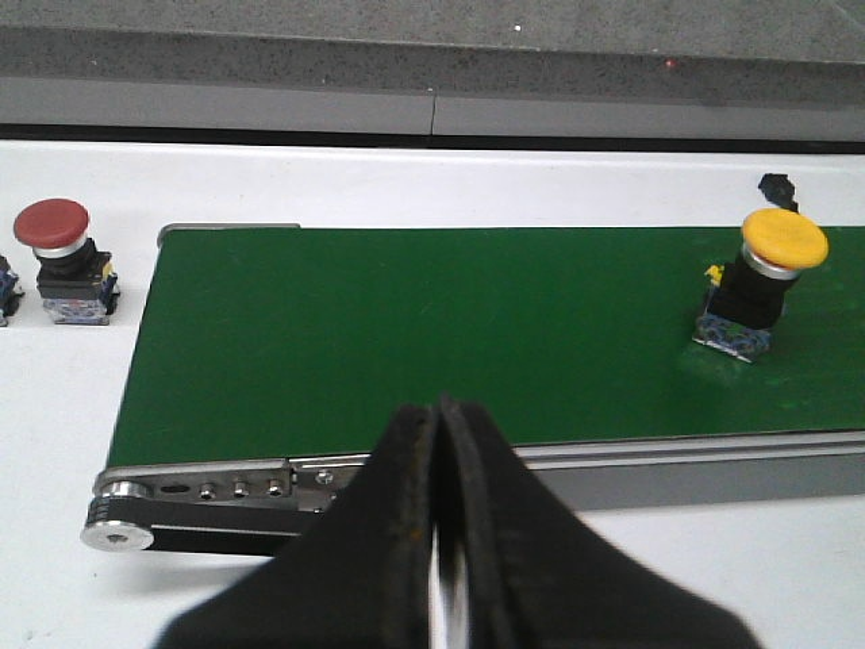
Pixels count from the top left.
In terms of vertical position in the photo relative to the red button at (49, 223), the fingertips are further down.
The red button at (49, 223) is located 0.34 m from the end effector's fingertips.
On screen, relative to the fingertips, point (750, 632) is lower.
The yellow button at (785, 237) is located 0.27 m from the end effector's fingertips.
